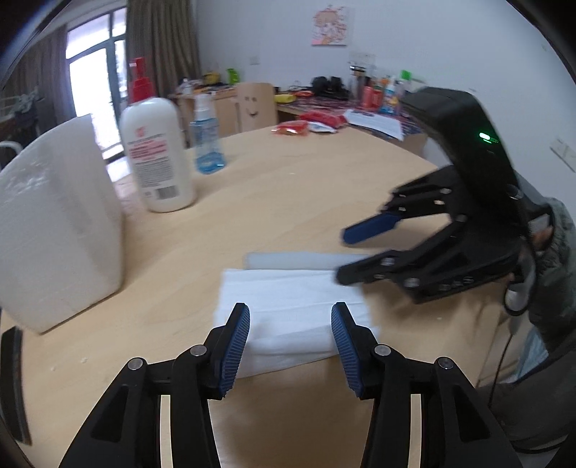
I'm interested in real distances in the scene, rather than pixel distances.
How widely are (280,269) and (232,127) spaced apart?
1.610m

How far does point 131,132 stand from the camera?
166 millimetres

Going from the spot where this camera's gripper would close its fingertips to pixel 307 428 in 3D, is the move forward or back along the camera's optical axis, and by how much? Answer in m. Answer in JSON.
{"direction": "back", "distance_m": 0.025}

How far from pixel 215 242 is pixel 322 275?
111 millimetres

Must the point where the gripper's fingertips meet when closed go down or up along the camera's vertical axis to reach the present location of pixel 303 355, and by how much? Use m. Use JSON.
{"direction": "down", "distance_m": 0.038}

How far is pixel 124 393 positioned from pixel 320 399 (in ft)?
0.380

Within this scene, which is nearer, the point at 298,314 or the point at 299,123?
the point at 298,314

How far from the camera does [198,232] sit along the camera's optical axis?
0.743 feet

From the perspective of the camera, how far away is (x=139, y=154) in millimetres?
187

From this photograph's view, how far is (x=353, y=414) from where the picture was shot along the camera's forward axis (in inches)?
4.38

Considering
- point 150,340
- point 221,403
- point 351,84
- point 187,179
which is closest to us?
point 221,403

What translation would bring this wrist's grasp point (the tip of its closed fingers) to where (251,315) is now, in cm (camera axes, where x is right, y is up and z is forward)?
(-2.9, -1.5, 3.2)

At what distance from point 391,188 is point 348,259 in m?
0.174

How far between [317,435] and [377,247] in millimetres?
180

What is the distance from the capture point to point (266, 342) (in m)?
0.148

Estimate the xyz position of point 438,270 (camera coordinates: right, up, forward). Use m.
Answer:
(0.087, -0.012, 0.108)

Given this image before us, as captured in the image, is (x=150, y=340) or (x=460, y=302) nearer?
(x=150, y=340)

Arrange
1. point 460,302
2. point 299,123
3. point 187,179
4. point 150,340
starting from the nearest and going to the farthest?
1. point 150,340
2. point 460,302
3. point 187,179
4. point 299,123

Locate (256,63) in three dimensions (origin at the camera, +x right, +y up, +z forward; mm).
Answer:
(-297, 1682, 1451)

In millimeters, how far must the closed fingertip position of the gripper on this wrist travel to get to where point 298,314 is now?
37

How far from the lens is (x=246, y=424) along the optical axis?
106 millimetres

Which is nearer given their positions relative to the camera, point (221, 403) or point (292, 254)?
point (221, 403)

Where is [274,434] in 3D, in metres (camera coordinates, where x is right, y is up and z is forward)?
(-0.009, -0.114, 0.103)

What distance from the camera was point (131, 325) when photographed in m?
0.146

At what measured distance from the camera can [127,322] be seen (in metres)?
0.148

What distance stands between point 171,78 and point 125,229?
3442mm

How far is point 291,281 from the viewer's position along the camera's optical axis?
0.602ft
